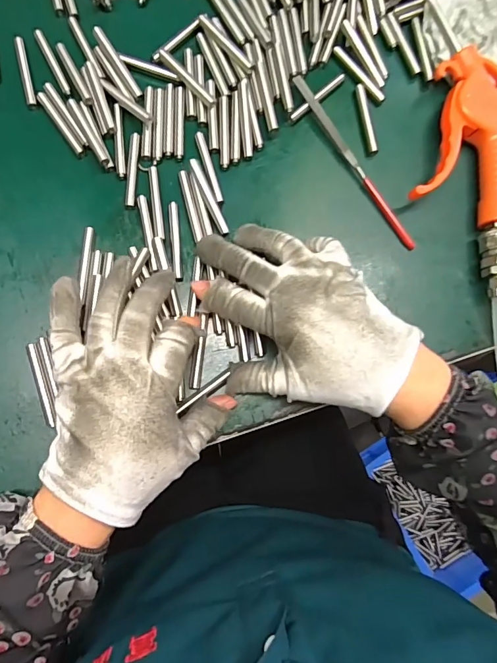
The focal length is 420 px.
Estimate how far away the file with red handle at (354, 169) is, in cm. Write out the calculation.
Edges: (294, 76), (412, 250)
Actual size ~ 16.3 cm
Size in pixels = sqrt((412 - 294)**2 + (250 - 76)**2) = 210 px
Depth = focal length * actual size / size in pixels = 420 * 16.3 / 210 = 32.6 cm
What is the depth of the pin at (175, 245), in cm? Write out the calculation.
Edges: (172, 201), (178, 280)
Actual size ~ 5.8 cm
Size in pixels = sqrt((178 - 172)**2 + (280 - 201)**2) = 79 px
Depth = focal length * actual size / size in pixels = 420 * 5.8 / 79 = 30.8 cm
